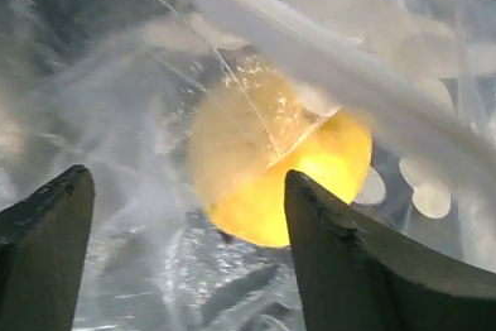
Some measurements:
(1) In the direction the fingers point, how far is the yellow fruit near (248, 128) ahead of the jaws?
Solution: 1.4 inches
(2) What lateral offset separates the yellow fruit from the gripper's fingertips?
Solution: right 0.8 inches
